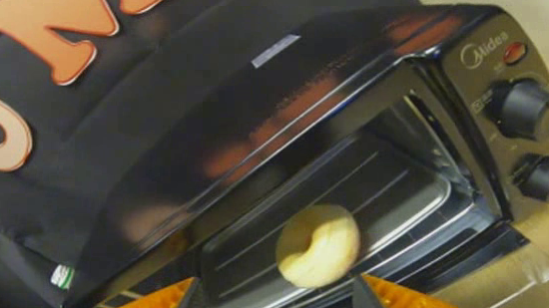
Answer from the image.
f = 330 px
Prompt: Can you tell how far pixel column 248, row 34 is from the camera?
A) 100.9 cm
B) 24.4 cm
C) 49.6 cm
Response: C

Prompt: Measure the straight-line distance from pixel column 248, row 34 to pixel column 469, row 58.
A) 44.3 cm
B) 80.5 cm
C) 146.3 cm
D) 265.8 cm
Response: A

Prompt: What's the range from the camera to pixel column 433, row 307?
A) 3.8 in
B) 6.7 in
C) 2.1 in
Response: A

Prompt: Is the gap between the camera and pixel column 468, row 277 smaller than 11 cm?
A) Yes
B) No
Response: B

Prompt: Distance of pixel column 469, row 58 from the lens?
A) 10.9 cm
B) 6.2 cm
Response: A

